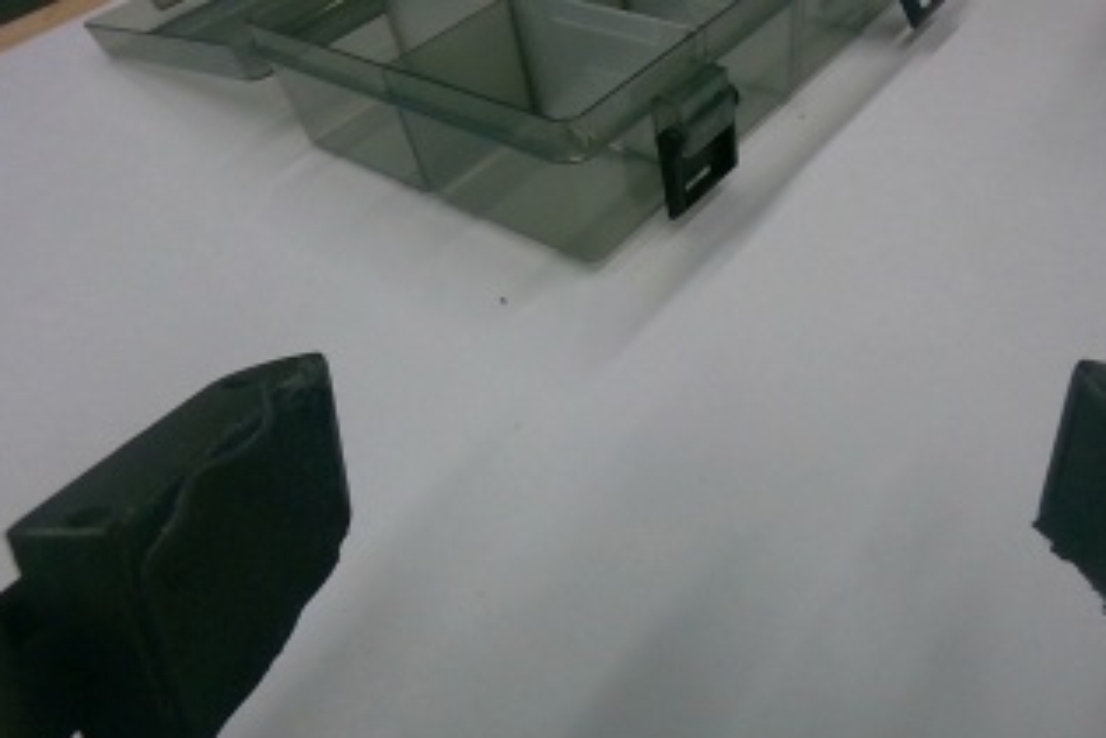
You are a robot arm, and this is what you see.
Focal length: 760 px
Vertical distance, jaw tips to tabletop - 3.6 cm
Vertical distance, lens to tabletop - 12.8 cm
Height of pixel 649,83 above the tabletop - 4.1 cm
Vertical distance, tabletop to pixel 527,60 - 2.4 cm
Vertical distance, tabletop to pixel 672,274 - 0.0 cm
